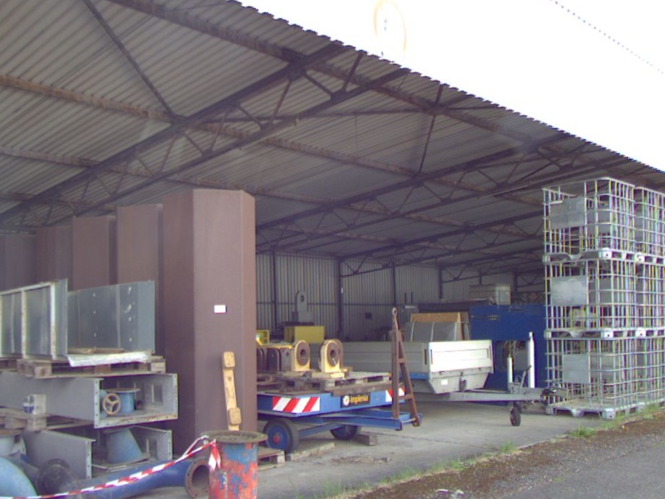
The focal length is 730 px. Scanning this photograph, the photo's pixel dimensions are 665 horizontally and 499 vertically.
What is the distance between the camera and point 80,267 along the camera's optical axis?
326 inches

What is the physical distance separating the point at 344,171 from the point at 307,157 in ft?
5.72

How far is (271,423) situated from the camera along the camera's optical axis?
7816 mm

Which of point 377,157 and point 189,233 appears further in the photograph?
point 377,157

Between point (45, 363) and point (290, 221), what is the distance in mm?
15478

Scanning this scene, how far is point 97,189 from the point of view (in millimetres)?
16766

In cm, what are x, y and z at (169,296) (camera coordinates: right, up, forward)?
(-162, -44, 711)

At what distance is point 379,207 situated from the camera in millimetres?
22151

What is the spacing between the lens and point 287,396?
24.7ft

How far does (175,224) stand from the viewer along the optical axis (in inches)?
279

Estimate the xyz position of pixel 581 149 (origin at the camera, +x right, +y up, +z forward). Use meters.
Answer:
(5.65, 2.18, 18.45)

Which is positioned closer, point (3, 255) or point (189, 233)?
point (189, 233)

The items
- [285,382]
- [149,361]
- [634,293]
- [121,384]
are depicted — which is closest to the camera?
[149,361]

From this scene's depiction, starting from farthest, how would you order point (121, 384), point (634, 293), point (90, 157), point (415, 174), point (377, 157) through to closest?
point (415, 174)
point (377, 157)
point (90, 157)
point (634, 293)
point (121, 384)

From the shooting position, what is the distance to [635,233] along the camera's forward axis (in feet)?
40.8

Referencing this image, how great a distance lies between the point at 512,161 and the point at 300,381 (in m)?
12.6

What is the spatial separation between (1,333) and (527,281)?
1490 inches

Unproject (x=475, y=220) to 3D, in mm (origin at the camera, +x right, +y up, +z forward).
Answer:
(4753, 903, 26370)

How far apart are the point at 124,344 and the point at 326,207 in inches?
558

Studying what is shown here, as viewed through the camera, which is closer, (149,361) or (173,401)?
(149,361)

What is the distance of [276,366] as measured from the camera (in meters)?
8.87

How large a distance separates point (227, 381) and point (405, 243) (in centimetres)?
2329

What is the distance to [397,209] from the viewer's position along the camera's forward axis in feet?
74.6
